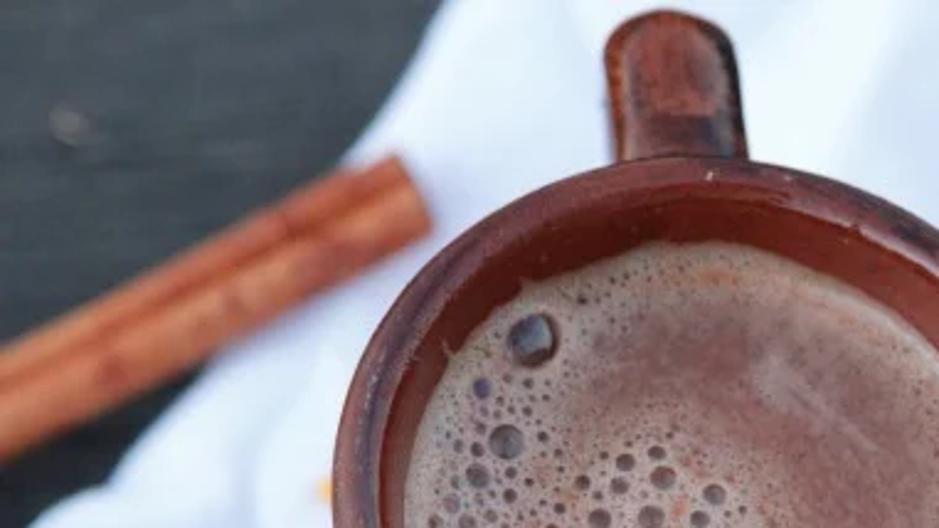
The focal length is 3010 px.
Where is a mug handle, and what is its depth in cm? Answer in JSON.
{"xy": [674, 90], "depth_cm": 34.2}
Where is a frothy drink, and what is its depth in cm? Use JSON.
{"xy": [708, 521], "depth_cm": 34.5}
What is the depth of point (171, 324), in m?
0.427
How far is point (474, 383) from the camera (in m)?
0.342
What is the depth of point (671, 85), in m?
0.341
